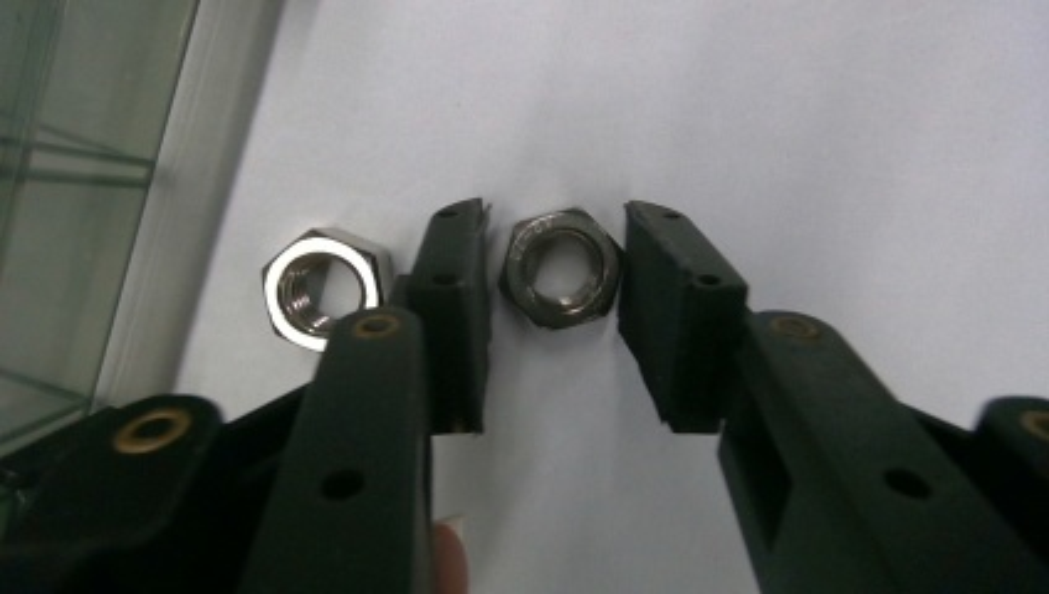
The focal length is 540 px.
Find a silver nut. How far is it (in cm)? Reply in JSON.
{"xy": [557, 313], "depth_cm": 9.5}
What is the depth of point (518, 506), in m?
0.114
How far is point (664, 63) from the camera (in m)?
0.104
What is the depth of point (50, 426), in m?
0.106
